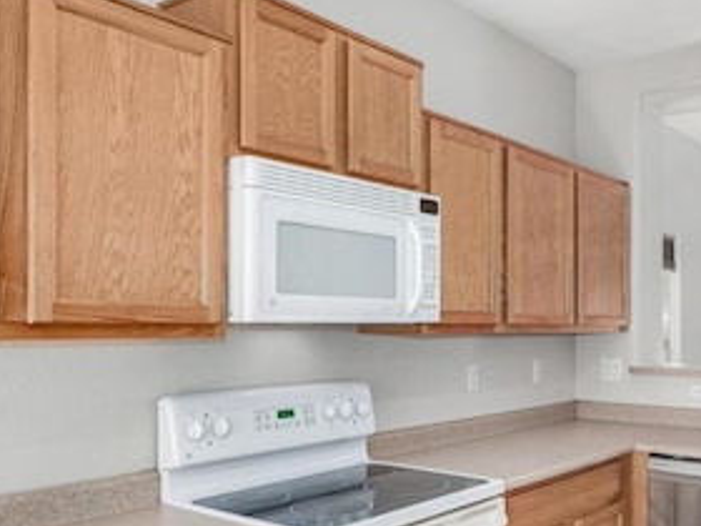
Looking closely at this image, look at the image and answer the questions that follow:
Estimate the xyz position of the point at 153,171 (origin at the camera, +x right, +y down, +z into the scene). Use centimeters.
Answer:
(-41, -19, 182)

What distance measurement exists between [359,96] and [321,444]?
107 cm

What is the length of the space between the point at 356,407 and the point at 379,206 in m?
0.70

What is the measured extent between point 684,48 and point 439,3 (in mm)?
1221

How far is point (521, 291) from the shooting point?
285cm

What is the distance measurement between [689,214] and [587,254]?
1.64 m

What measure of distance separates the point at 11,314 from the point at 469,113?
6.95ft

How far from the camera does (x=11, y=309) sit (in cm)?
160

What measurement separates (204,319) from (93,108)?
50 cm

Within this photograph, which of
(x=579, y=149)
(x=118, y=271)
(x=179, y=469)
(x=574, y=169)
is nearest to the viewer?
(x=118, y=271)

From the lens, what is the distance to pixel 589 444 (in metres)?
2.85

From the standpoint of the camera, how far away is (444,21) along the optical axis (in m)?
3.15

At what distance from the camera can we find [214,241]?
1.90 metres

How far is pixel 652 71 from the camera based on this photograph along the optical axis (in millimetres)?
3509

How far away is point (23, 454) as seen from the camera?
1.92 m

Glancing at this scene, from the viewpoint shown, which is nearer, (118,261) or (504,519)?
(118,261)

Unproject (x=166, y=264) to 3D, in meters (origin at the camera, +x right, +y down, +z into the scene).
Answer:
(-0.40, 0.01, 1.82)

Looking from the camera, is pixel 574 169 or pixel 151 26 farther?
pixel 574 169

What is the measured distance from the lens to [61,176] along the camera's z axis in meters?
1.69

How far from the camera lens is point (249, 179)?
1.93 meters

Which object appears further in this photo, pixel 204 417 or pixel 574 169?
pixel 574 169

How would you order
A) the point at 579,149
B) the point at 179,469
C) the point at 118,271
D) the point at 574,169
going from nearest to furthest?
the point at 118,271
the point at 179,469
the point at 574,169
the point at 579,149

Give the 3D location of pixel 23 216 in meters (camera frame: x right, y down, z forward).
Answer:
(-0.61, -0.08, 1.63)
